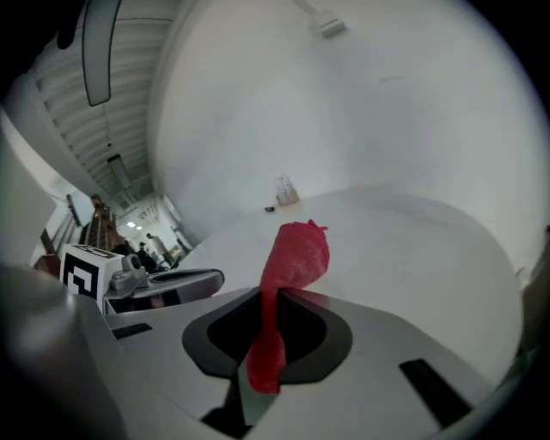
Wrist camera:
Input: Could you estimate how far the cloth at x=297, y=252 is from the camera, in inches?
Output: Roughly 4.5 inches.
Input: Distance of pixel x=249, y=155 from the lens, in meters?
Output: Depth: 0.622 meters.
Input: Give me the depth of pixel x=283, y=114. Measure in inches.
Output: Close to 16.5 inches.
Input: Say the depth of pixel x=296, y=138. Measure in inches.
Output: The camera is 17.9 inches from pixel x=296, y=138.
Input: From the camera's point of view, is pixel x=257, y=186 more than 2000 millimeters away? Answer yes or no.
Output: no
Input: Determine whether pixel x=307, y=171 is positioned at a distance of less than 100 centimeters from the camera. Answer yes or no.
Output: yes
